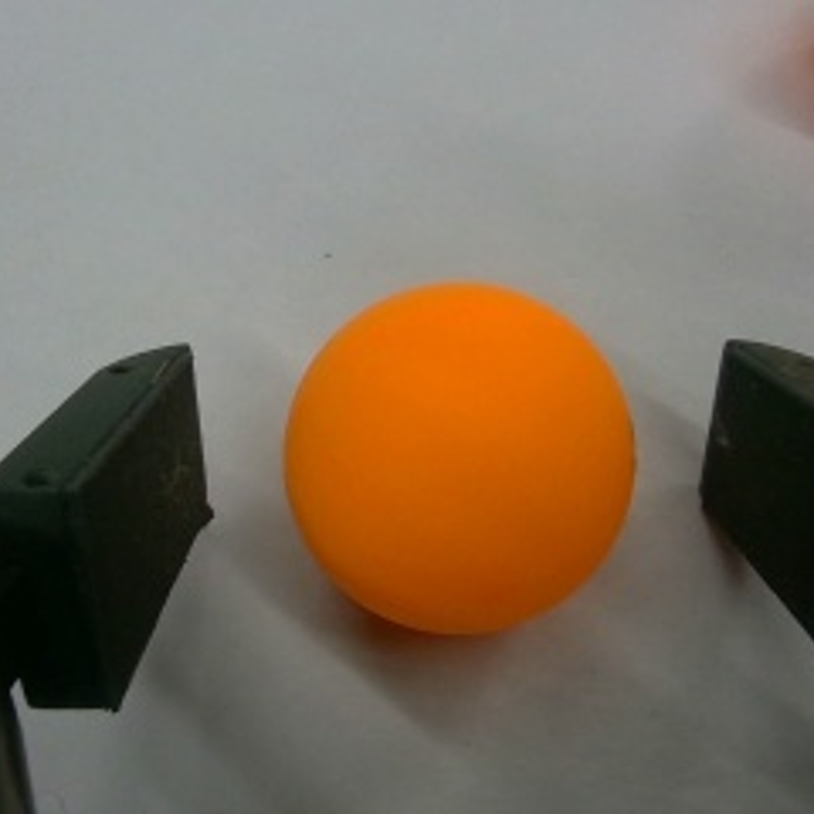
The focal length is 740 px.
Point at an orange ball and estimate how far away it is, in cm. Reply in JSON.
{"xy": [459, 429], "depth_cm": 7.3}
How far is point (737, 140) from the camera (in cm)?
12.7
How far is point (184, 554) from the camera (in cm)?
9.4
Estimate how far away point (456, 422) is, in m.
0.07
